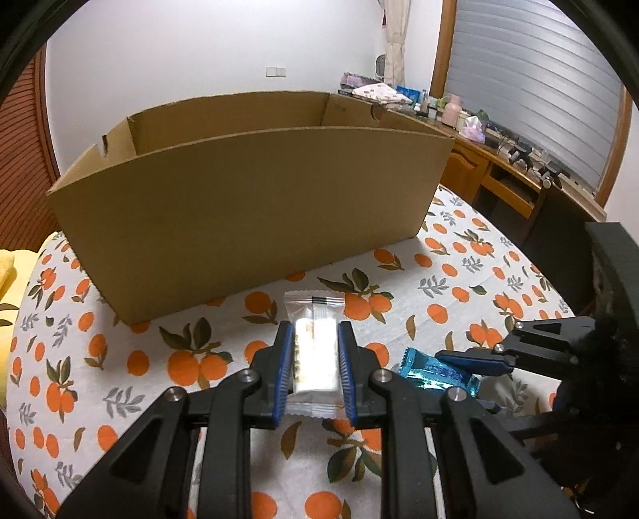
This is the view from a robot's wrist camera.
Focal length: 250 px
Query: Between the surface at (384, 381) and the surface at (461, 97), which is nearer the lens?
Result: The surface at (384, 381)
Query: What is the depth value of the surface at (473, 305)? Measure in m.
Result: About 0.20 m
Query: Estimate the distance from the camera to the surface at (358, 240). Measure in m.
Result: About 0.22 m
